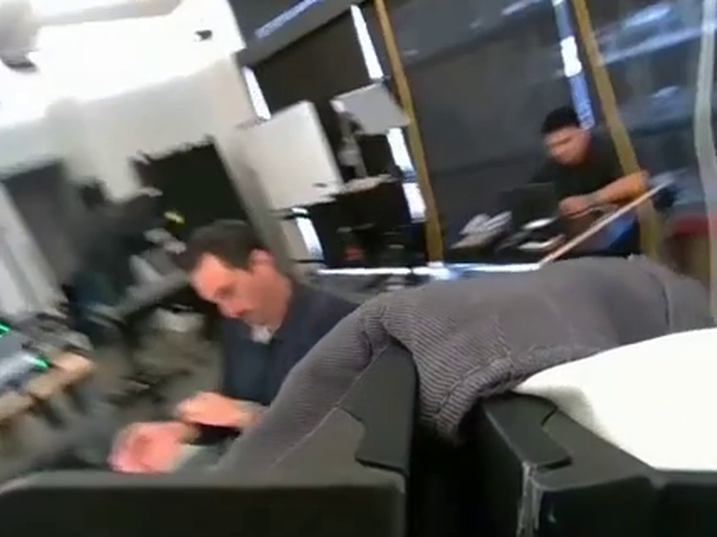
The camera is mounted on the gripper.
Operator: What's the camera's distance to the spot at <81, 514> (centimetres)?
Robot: I'd say 3.5 cm.
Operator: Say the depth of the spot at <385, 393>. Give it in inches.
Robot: Looks like 2.9 in.
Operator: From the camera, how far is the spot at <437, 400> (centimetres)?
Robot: Estimated at 7.9 cm.
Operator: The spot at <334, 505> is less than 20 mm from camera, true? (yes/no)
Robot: no
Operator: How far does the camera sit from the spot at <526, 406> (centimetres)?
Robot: I'd estimate 7.4 cm.
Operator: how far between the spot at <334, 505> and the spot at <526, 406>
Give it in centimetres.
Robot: Straight line: 4.7 cm.
